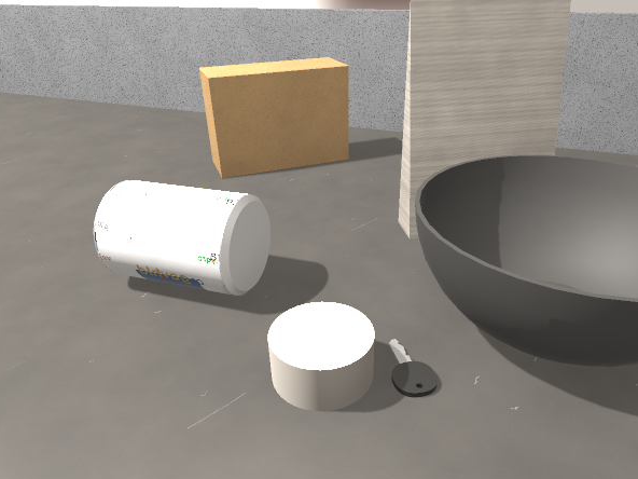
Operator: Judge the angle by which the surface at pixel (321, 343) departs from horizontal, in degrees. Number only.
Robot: 0
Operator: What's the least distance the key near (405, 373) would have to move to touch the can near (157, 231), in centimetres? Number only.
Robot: 11.2
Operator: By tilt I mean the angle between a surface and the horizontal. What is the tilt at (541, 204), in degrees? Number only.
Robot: 62
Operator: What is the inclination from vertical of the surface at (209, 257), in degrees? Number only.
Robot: 14
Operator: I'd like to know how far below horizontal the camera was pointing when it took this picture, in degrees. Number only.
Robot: 28
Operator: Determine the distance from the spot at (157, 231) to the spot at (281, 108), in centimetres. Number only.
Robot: 27.6
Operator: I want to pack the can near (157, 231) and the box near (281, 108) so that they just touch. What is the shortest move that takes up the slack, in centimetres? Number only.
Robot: 16.1
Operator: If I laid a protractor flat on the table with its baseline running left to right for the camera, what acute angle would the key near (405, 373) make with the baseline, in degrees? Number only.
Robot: 77
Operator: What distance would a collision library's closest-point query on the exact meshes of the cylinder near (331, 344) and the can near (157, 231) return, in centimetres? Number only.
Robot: 5.6
